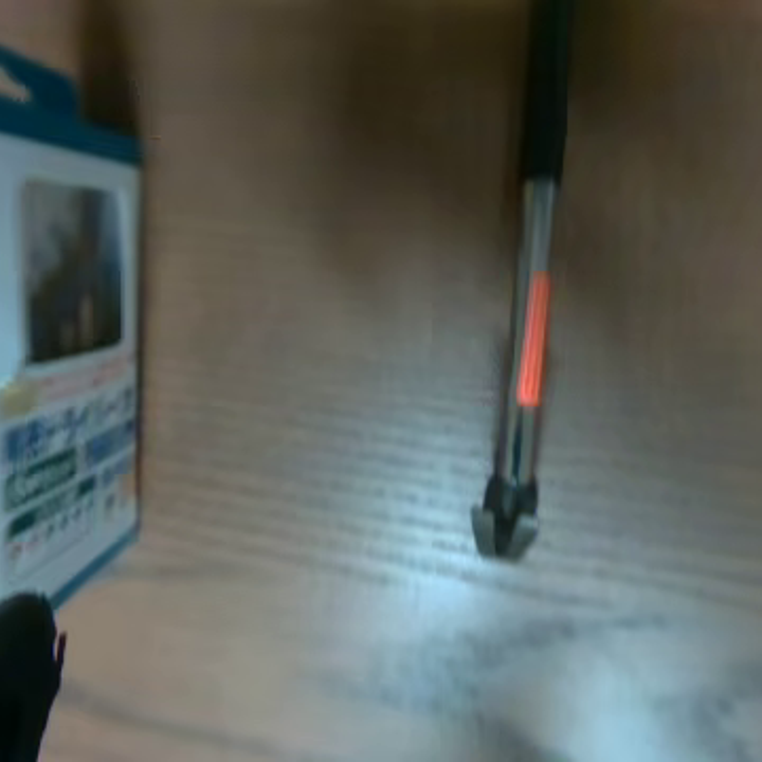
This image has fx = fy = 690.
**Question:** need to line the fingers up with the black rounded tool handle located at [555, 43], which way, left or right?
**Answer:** right

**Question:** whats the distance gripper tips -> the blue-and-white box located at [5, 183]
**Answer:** 133 millimetres

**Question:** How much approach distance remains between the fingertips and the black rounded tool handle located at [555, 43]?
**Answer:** 139 millimetres

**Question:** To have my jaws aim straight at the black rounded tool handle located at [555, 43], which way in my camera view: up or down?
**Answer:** up

